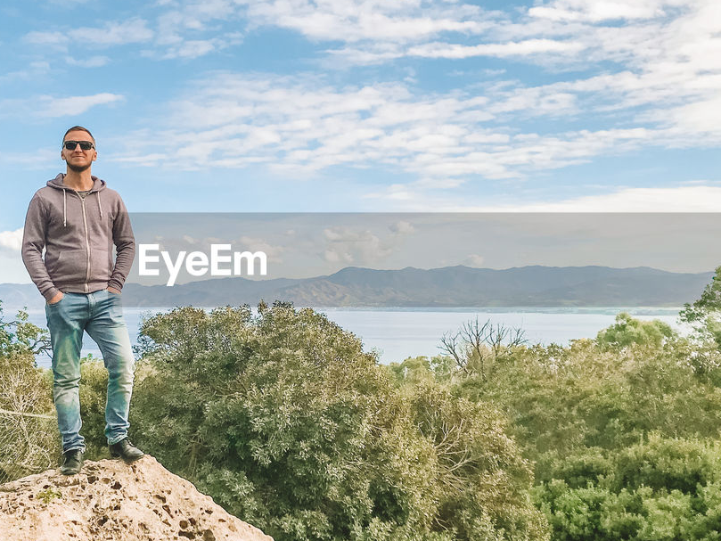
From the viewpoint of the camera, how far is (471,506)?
60.1 ft

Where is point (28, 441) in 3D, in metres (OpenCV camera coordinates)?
(-6.15, 3.19, 14.05)

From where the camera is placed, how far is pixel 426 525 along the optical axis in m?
16.4

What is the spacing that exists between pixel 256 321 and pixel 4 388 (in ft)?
19.3

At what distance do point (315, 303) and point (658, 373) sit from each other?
1354cm

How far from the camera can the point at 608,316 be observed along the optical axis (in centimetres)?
4690

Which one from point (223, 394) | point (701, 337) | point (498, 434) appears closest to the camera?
point (223, 394)

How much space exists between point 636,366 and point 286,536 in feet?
56.7

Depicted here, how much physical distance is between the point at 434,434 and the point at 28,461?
978 cm

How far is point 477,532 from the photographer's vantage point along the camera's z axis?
58.1 feet

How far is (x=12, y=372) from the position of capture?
17954 millimetres

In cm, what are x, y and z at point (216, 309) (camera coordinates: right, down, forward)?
(-325, 89, 1739)

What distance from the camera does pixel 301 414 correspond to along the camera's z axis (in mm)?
15488

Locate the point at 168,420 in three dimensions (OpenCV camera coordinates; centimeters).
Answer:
(-411, 321, 1650)

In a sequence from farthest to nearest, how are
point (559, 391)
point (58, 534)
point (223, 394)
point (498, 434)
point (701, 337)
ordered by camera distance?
point (701, 337) > point (559, 391) > point (498, 434) > point (223, 394) > point (58, 534)

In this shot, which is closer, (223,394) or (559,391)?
(223,394)

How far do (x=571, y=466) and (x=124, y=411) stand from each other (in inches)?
766

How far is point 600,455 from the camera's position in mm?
23744

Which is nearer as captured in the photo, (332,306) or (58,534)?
(58,534)

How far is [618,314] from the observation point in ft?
151

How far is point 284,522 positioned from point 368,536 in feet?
5.45

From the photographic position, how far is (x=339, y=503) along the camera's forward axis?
1563 cm
